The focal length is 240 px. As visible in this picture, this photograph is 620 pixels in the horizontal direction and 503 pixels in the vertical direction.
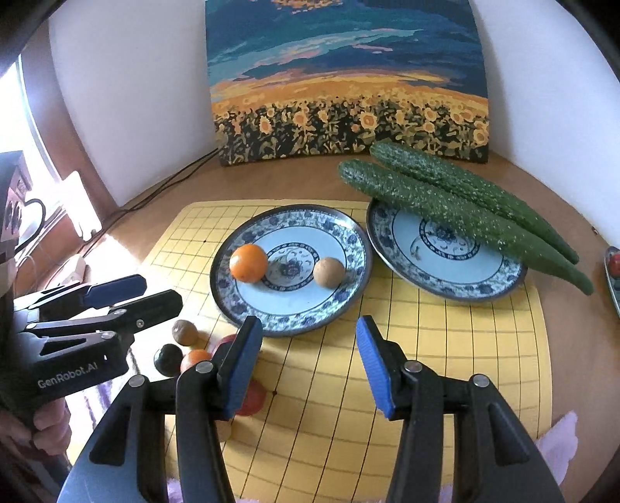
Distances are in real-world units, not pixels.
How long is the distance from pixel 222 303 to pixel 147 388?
0.132m

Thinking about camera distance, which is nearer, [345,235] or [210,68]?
[345,235]

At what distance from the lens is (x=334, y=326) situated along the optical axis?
17.8 centimetres

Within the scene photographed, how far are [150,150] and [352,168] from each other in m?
0.459

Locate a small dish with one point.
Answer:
(615, 284)

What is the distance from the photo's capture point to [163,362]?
0.149m

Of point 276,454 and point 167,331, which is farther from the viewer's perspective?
point 167,331

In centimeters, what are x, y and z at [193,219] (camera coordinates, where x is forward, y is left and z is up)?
(30.6, 16.6, 5.7)

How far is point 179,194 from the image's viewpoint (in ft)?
1.252

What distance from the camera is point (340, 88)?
0.305 m

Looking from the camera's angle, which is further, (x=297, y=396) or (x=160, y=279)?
(x=160, y=279)

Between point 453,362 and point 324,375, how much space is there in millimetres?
96

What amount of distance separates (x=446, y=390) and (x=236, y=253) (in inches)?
7.18

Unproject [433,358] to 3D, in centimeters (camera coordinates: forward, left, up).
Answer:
(14.6, -8.9, -7.2)

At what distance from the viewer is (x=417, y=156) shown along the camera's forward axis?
221 mm

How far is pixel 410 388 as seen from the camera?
67mm

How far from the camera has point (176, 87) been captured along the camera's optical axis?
13.39 inches

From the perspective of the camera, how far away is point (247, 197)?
1.061 ft
